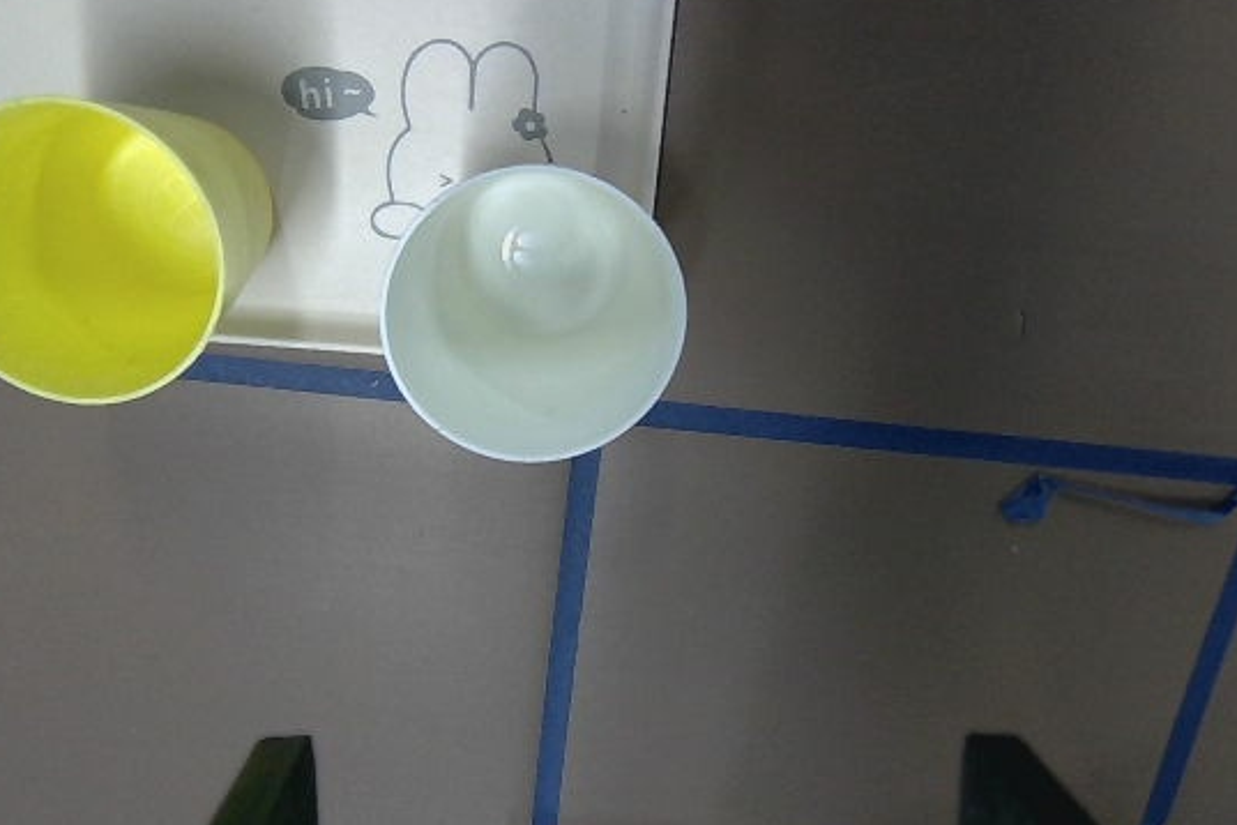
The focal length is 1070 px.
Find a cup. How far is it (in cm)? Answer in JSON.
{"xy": [90, 233], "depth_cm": 32.1}
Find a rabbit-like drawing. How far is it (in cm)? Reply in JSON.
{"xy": [471, 104], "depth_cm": 33.3}
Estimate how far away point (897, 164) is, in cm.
33.9
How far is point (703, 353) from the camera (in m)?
0.361
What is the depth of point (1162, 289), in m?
0.351
